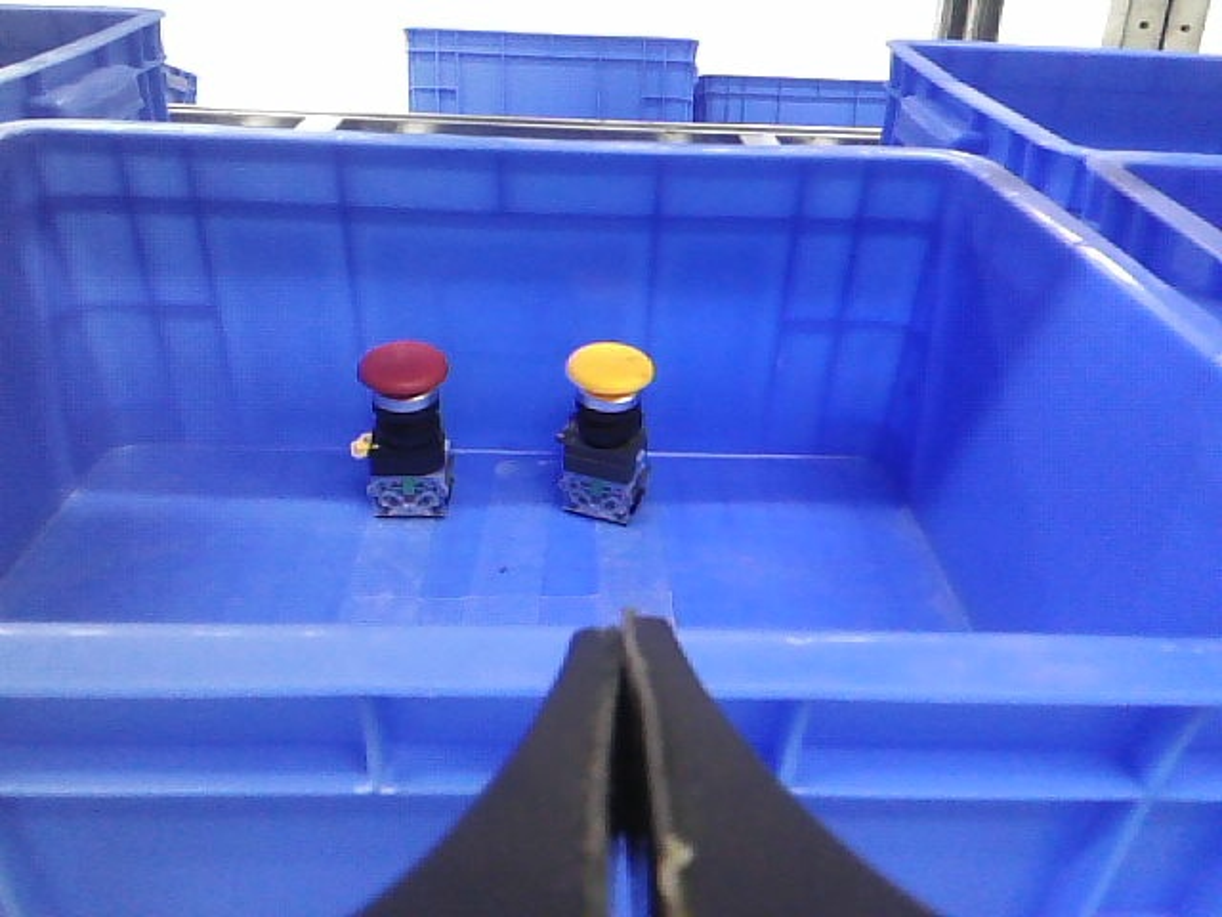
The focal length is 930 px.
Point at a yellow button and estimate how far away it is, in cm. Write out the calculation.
Pixel: (608, 371)
Edge pixels: (568, 371), (653, 371)
Size in pixels = 653 − 568 = 85 px
Physical size ≈ 3.6 cm
Depth = focal length × physical size / size in pixels = 930 × 3.6 / 85 = 39.4 cm
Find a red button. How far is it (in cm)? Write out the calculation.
Pixel: (401, 367)
Edge pixels: (359, 369), (447, 369)
Size in pixels = 447 − 359 = 88 px
Physical size ≈ 3.6 cm
Depth = focal length × physical size / size in pixels = 930 × 3.6 / 88 = 38.0 cm
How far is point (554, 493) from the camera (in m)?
0.441
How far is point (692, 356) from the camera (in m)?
0.444
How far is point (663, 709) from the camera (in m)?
0.091
